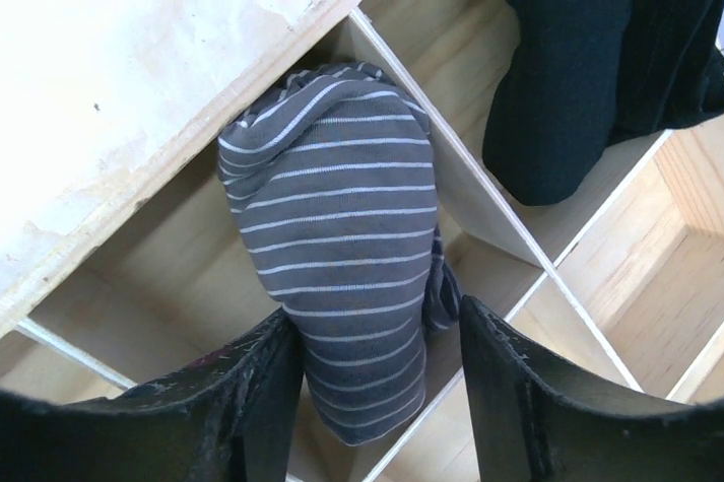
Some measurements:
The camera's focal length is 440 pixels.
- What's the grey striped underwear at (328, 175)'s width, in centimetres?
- Around 5.1 cm
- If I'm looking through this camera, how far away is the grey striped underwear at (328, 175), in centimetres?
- Around 10.9 cm
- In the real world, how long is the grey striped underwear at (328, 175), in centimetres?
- Around 10.4 cm
